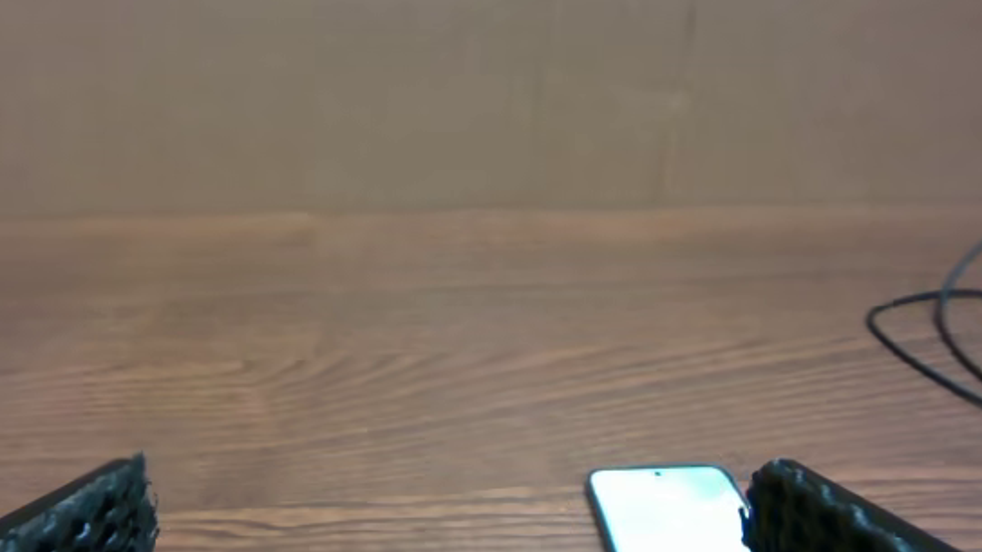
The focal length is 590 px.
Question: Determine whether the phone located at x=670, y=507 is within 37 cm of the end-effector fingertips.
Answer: Yes.

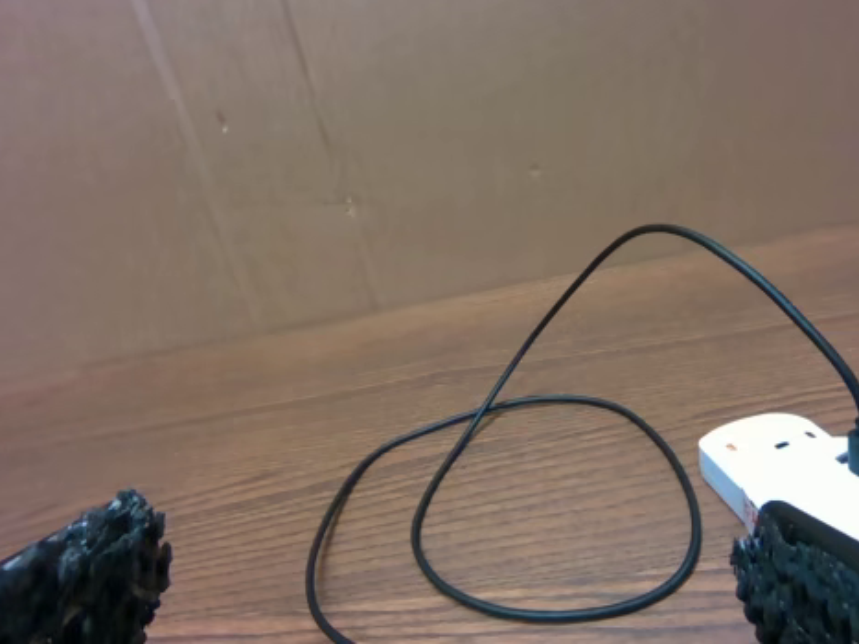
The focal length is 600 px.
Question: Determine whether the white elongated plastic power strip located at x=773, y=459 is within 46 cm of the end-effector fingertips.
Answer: Yes.

